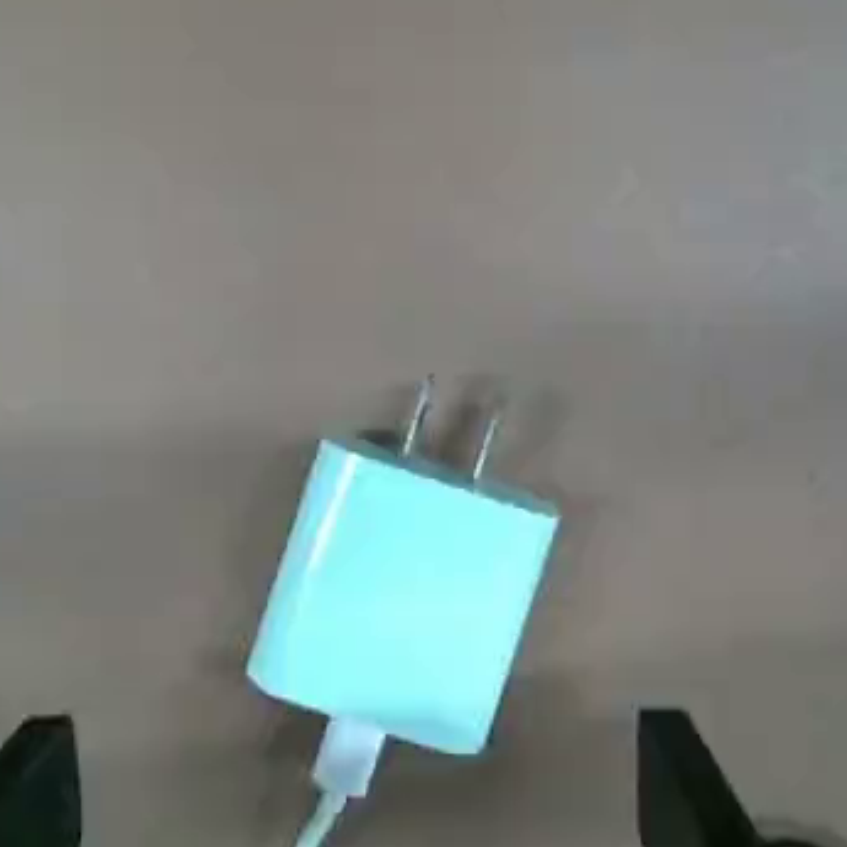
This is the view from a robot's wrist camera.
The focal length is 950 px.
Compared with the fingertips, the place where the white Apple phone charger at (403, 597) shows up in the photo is higher.
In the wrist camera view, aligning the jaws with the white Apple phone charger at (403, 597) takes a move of 1cm right and 2cm up.
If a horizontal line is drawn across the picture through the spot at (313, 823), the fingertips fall above it.
